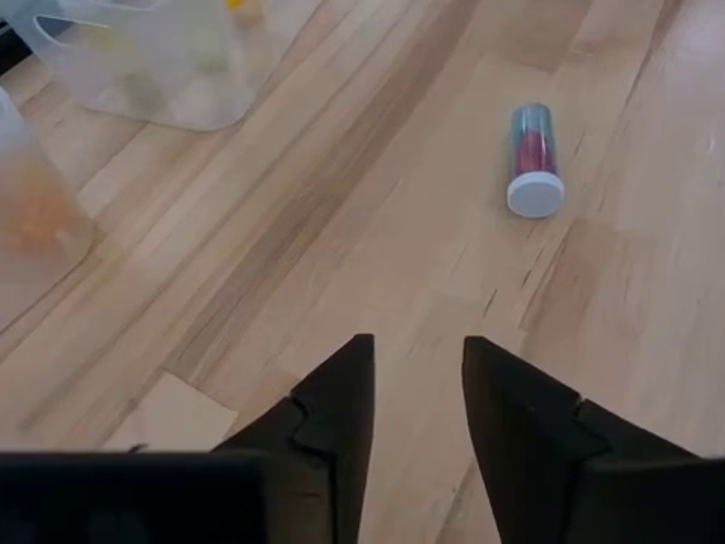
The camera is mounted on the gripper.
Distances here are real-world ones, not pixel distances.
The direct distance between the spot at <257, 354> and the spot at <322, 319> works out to 3.3 centimeters.
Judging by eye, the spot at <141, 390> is 21.7 centimeters from the camera.
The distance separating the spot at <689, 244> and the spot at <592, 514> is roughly 23.4 centimeters.
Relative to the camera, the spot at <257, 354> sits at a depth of 22.3 centimeters.
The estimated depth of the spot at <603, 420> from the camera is 6.6 centimeters.
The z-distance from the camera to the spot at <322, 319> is 23.0 centimeters.
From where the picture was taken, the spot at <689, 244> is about 23.7 centimeters away.
